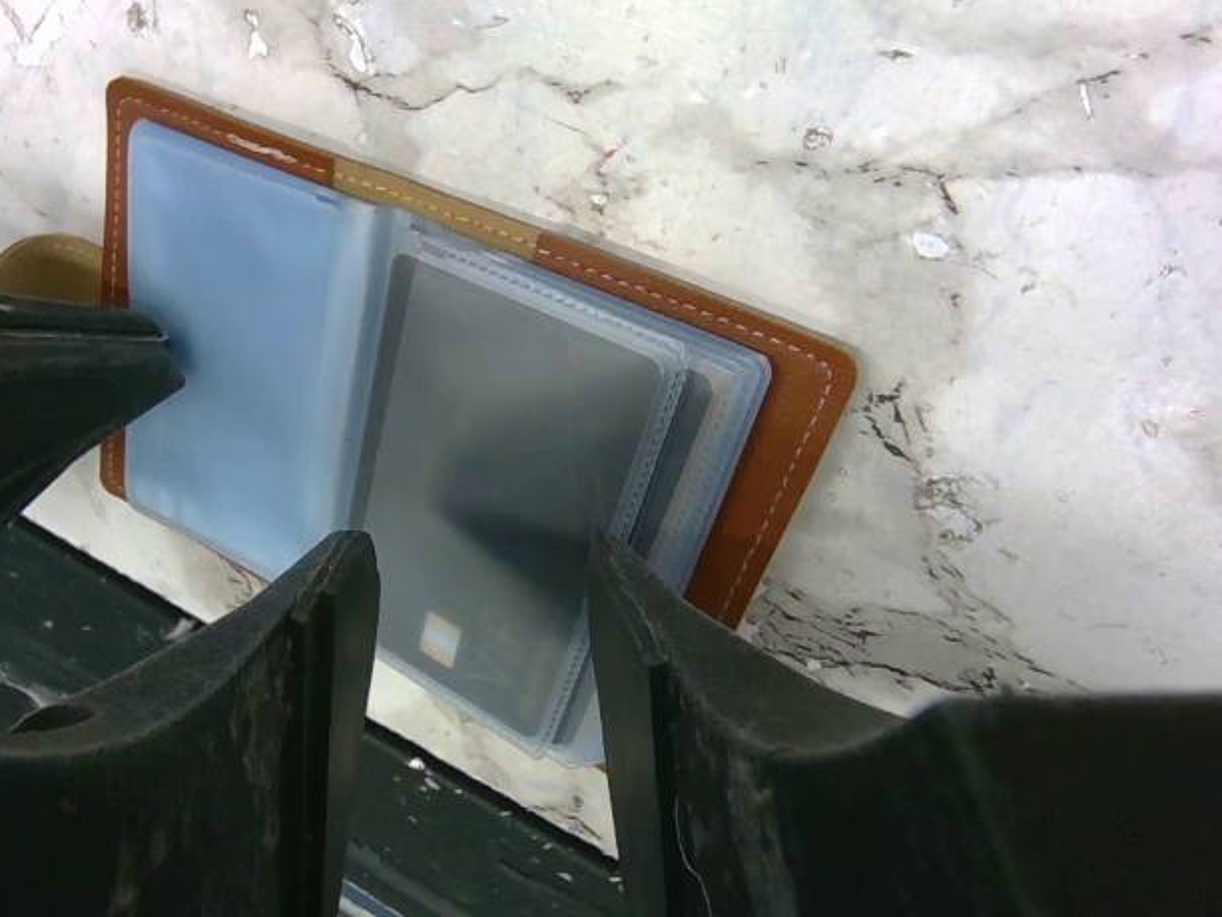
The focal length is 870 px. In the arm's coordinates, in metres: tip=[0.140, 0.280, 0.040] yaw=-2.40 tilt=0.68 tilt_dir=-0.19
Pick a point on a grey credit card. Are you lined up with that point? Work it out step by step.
Grey credit card: at (507, 449)
Where the gripper would land if lowered straight down: (515, 521)
Gap right in the image ≈ -0.001 m
Gap up in the image ≈ 0.015 m
Image right, in the arm's axes = (cos(yaw), sin(yaw)) = (cos(-2.40), sin(-2.40)) = (-0.737, -0.675)
Image up, in the arm's axes = (-sin(yaw), cos(yaw)) = (0.675, -0.737)
Move = gap right × image right + gap up × image up = -0.001 × (-0.737, -0.675) + 0.015 × (0.675, -0.737) = (0.011, -0.010) m
Goal = tip + move = (0.140, 0.280) + (0.011, -0.010) = (0.151, 0.270) m
Distance to move = √(0.011² + (-0.010)²) = 0.015 m
Lined up (within 0.02 m)? 0.015 < 0.02, so yes
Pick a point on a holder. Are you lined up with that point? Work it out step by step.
Holder: at (796, 429)
Where the gripper would land if lowered straight down: (515, 521)
Gap right in the image ≈ 0.048 m
Gap up in the image ≈ 0.023 m
Image right, in the arm's axes = (cos(yaw), sin(yaw)) = (cos(-2.40), sin(-2.40)) = (-0.737, -0.675)
Image up, in the arm's axes = (-sin(yaw), cos(yaw)) = (0.675, -0.737)
Move = gap right × image right + gap up × image up = 0.048 × (-0.737, -0.675) + 0.023 × (0.675, -0.737) = (-0.020, -0.049) m
Goal = tip + move = (0.140, 0.280) + (-0.020, -0.049) = (0.120, 0.231) m
Distance to move = √((-0.020)² + (-0.049)²) = 0.053 m
Lined up (within 0.02 m)? 0.053 ≥ 0.02, so no
